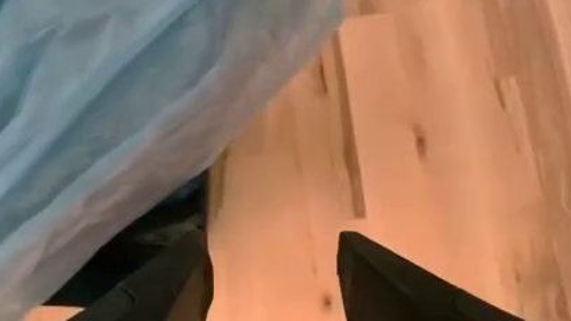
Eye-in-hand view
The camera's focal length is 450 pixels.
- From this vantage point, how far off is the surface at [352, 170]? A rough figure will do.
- I'd say 36 centimetres.
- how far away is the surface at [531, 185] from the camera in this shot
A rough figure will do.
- Its depth is about 36 centimetres.
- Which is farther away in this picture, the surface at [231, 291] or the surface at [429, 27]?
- Looks like the surface at [429, 27].
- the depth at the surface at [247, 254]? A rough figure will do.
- About 34 centimetres from the camera.
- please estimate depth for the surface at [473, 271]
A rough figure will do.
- It's about 35 centimetres away.
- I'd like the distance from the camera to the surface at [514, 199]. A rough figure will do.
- I'd say 36 centimetres.
